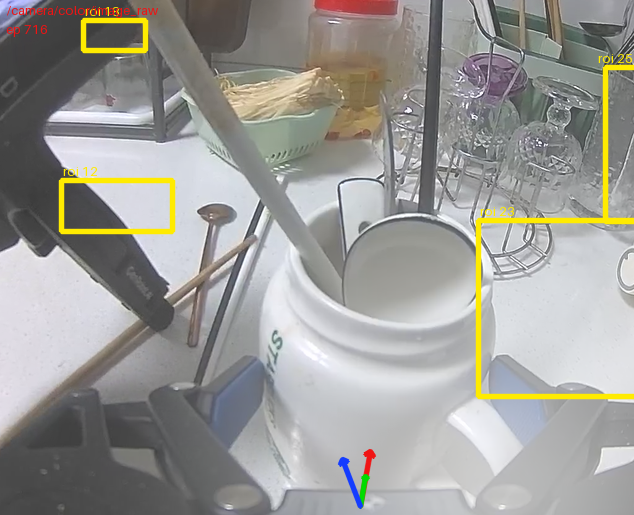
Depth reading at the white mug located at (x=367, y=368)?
11.2 centimeters
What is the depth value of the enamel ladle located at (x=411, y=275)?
13.0 centimeters
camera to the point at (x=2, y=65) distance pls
10.4 centimeters
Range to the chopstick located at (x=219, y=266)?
32.0 centimeters
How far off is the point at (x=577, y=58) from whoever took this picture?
42.4 centimeters
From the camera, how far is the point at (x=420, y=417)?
11.6 centimeters
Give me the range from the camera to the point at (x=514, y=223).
39.1 centimeters
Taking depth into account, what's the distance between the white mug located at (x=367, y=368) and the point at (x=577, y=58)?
49.1 centimeters
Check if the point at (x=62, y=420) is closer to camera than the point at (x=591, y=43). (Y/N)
Y
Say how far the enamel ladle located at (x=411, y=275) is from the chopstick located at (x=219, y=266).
21.2 centimeters
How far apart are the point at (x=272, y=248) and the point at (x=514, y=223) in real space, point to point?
22.0 centimeters
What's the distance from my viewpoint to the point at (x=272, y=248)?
34.5 centimeters
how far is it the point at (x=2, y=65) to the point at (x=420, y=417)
15.9 centimeters
